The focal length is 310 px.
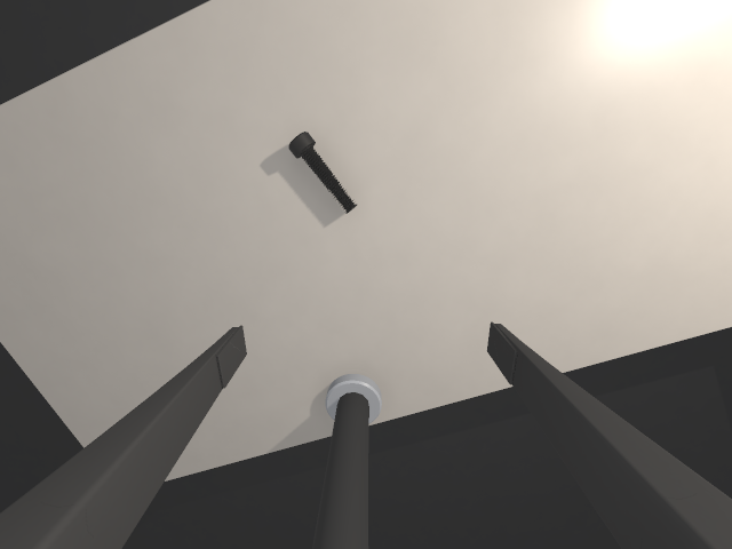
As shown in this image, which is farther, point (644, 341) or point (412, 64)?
point (644, 341)

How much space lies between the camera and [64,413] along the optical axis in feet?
1.751

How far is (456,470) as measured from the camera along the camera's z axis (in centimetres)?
132.9

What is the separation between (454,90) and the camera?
370 millimetres

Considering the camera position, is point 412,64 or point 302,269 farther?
point 302,269

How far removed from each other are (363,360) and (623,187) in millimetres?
427

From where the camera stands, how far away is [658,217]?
1.334ft

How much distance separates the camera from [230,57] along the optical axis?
367mm

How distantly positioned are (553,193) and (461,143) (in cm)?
13.8

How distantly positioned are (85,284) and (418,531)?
5.513 feet

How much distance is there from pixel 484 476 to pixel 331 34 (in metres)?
1.607

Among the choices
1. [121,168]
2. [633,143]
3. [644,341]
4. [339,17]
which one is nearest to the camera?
[339,17]

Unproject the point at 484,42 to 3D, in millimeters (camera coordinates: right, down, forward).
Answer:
(136, -267, 355)

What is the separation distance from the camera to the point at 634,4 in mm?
340

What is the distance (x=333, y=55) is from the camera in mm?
363

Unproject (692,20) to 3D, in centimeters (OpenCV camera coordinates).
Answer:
(36.3, -28.3, 34.3)

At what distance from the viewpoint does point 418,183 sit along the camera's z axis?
403mm
